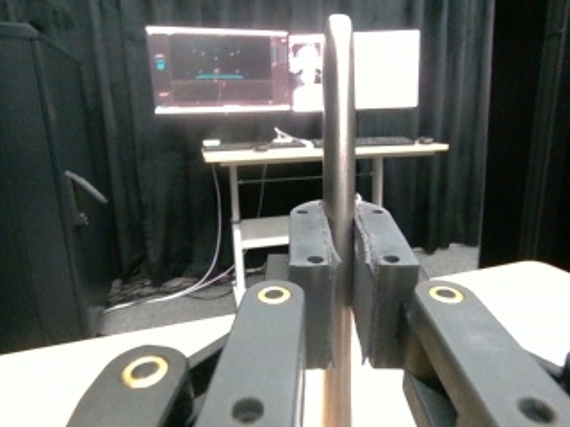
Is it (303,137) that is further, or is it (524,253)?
(303,137)

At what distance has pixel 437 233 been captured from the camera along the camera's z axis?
2383 millimetres

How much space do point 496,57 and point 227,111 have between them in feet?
3.50

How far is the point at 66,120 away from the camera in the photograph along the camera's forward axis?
1404mm

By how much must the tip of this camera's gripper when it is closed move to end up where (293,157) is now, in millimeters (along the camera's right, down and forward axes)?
(17, -218, 1341)

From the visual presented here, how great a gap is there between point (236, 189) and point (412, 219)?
1.18m

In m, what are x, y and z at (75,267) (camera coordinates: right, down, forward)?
(-0.709, 0.184, 1.330)

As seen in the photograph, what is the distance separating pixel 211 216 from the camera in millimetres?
2008

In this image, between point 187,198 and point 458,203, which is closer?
point 187,198

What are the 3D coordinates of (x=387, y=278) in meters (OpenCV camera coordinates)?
(0.020, 0.013, 0.075)

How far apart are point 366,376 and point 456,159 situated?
2.24 m

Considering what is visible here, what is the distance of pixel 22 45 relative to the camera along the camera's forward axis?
1.16 m

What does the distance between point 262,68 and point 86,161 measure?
845 millimetres

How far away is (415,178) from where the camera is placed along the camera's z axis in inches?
90.19

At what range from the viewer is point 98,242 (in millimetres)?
1656

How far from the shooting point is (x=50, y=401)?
36.4 cm

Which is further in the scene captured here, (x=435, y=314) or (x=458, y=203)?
(x=458, y=203)

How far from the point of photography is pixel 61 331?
1.35 metres

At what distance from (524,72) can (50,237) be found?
5.483 ft

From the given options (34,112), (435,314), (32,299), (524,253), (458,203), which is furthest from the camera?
(458,203)

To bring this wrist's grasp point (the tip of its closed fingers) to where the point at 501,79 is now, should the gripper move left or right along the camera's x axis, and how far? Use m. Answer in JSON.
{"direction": "right", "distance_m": 0.727}

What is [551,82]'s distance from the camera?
1.25 meters

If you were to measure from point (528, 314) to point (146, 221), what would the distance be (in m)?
1.77

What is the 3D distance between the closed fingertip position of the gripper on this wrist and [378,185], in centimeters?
190.3

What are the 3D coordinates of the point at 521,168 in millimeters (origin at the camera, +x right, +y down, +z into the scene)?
(844, -163, 1347)

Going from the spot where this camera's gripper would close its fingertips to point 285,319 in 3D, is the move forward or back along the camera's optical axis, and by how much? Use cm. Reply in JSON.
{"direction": "back", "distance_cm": 4.9}

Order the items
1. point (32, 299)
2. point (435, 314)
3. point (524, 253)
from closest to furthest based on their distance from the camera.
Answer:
point (435, 314) < point (32, 299) < point (524, 253)
